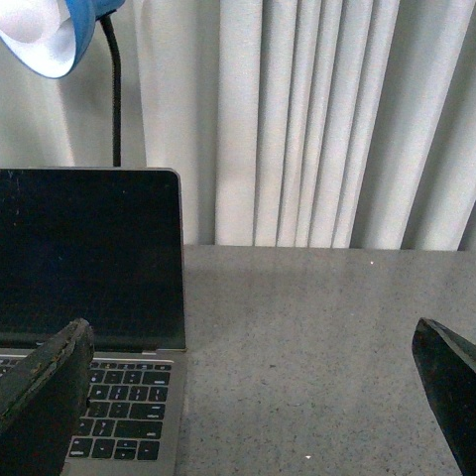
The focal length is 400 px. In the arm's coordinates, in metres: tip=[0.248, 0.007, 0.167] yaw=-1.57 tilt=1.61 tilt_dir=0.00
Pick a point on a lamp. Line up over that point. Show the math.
Lamp: pixel (44, 35)
Where the gripper would land: below the image
Error right in the image ≈ -0.155 m
Error up in the image ≈ 0.310 m
Image right, in the arm's axes = (cos(yaw), sin(yaw)) = (cos(-1.57), sin(-1.57)) = (0.001, -1.000)
Image up, in the arm's axes = (-sin(yaw), cos(yaw)) = (1.000, 0.001)
Move = error right · image right + error up · image up = -0.155 · (0.001, -1.000) + 0.310 · (1.000, 0.001) = (0.310, 0.155) m
New position = tip + move = (0.248, 0.007) + (0.310, 0.155) = (0.558, 0.162) m
Distance to move = √(0.310² + 0.155²) = 0.347 m
Lined up already (within 0.02 m)? 0.347 ≥ 0.02, so no
